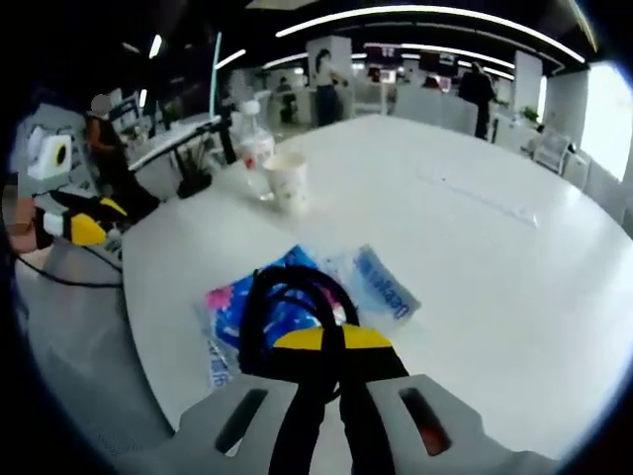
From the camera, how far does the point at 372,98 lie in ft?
7.671

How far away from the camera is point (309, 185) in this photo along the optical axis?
0.394 meters

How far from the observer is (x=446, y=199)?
332 millimetres

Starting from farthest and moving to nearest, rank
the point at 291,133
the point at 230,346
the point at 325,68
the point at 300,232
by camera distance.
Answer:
the point at 291,133, the point at 325,68, the point at 300,232, the point at 230,346

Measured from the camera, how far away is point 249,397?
4.7cm

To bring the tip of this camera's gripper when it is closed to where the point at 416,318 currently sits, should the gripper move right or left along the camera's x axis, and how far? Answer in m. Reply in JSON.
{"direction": "right", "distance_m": 0.078}

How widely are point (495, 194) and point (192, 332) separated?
1.871ft

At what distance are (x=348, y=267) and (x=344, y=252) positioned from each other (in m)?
0.033

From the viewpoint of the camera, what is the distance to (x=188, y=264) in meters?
0.258

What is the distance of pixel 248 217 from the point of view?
33.3cm

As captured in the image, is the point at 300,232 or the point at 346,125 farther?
the point at 346,125

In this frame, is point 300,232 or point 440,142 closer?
point 300,232

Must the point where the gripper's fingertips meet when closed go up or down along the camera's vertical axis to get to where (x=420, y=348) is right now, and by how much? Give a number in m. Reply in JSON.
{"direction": "down", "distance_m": 0.052}

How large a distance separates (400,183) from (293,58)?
4.657 metres

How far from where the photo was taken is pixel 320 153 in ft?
1.718

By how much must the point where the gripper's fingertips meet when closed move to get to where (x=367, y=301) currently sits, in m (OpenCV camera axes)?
(0.028, 0.012, 0.066)

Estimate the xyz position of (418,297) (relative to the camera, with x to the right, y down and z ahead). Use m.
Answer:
(0.098, 0.069, 0.200)

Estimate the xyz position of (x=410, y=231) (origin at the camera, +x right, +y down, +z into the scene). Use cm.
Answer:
(11.9, -0.1, 27.9)

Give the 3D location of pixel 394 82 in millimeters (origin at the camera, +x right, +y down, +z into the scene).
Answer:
(1112, -2452, 2683)

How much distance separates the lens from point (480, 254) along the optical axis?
231mm

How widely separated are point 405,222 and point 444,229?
0.062 m

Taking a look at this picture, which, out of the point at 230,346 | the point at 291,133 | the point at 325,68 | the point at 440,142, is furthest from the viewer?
the point at 291,133

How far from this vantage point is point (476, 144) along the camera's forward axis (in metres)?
0.603

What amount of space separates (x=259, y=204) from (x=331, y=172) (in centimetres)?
16.7

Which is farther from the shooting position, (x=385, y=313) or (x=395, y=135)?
(x=395, y=135)

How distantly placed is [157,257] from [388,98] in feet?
9.974

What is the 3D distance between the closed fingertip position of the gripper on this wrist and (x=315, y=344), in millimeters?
47
